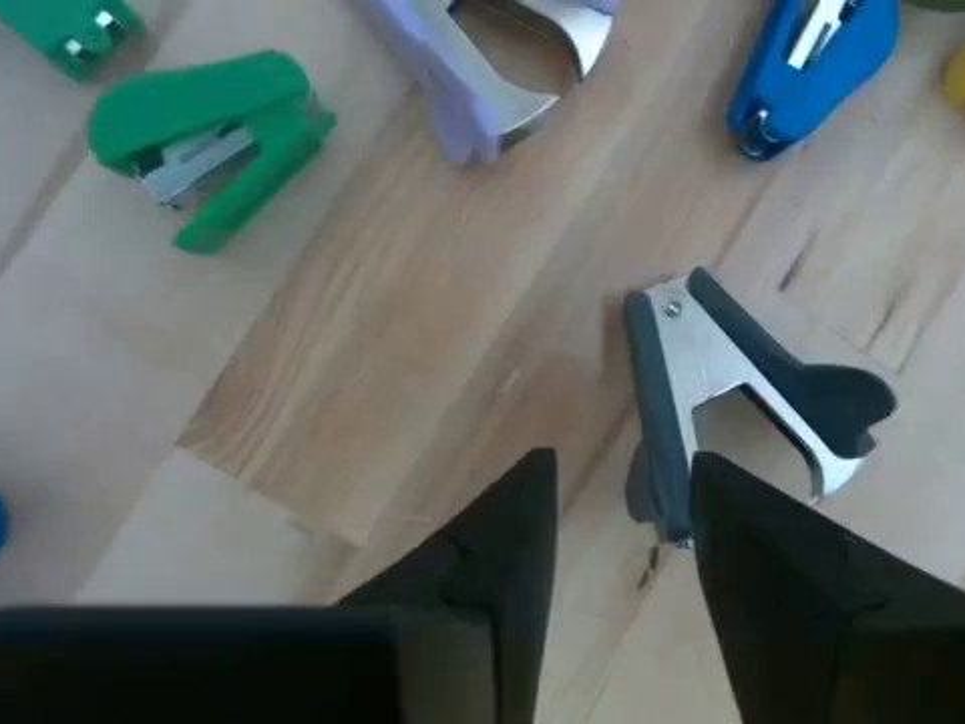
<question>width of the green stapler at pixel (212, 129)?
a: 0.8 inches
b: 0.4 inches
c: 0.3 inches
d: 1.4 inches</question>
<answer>d</answer>
